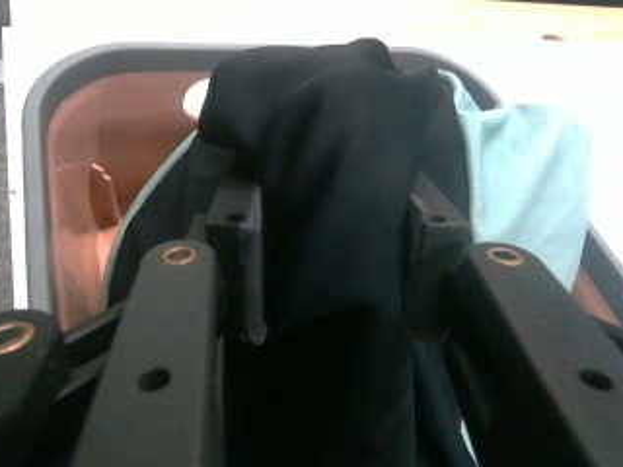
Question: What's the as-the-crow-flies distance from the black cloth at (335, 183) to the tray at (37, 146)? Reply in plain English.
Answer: approx 103 mm

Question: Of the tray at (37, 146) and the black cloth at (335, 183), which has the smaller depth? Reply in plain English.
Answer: Going with the black cloth.

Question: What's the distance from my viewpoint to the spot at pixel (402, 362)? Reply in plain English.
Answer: The camera is 101 mm from the spot at pixel (402, 362).

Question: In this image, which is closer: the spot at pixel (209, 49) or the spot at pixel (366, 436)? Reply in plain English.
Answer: Should be the spot at pixel (366, 436).

